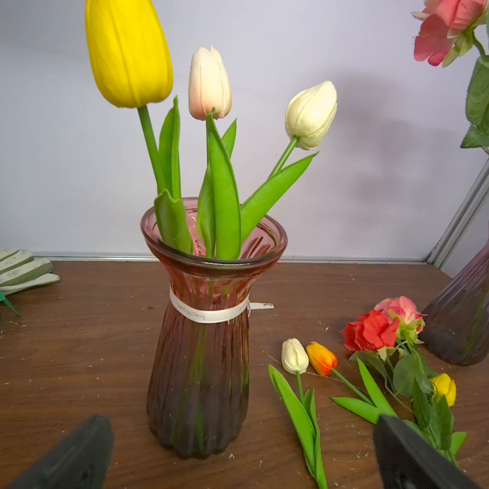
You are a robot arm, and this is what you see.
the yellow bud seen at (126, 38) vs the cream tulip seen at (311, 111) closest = the yellow bud
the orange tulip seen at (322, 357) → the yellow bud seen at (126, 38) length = 15 inches
